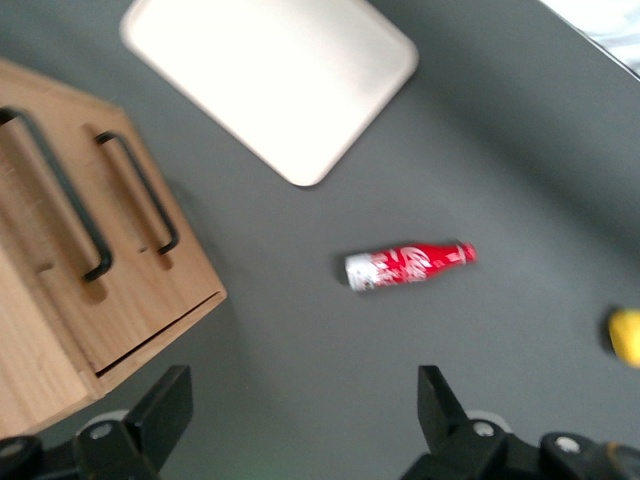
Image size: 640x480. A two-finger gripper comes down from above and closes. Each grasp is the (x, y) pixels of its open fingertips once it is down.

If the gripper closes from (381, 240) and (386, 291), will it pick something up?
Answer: Yes

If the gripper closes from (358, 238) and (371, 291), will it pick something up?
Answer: No

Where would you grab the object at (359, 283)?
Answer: [[406, 239], [414, 283]]

